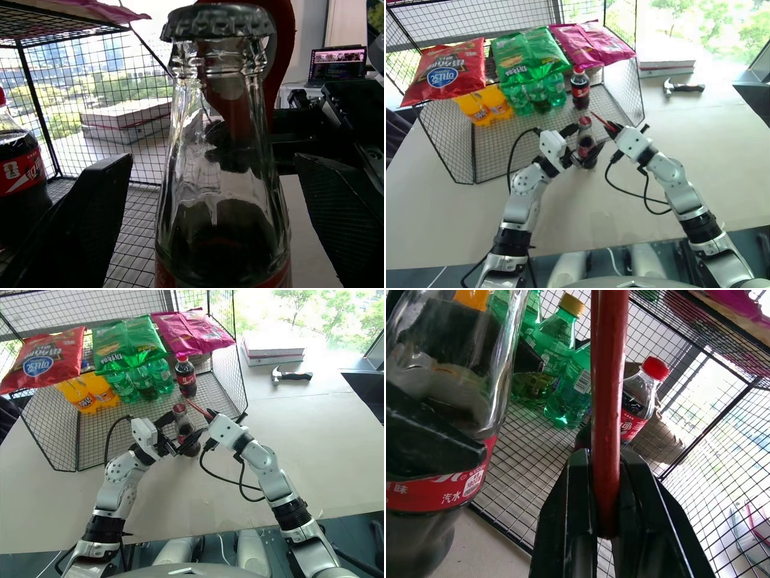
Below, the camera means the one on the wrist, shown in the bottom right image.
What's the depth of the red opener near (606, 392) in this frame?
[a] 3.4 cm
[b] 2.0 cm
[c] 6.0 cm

c

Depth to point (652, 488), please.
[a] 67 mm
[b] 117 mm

a

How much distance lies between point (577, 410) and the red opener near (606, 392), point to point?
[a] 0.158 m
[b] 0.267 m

b

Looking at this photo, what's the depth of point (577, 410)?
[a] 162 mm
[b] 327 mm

b

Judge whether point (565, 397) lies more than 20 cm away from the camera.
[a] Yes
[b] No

a

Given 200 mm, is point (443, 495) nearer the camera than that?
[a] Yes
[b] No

a

